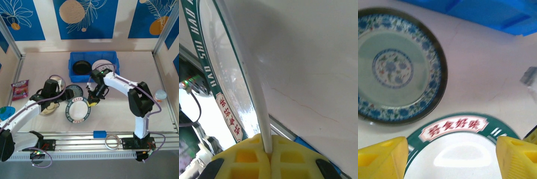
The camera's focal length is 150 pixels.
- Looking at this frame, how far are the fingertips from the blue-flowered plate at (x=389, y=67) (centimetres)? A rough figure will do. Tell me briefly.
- The blue-flowered plate at (x=389, y=67) is 14 cm away.
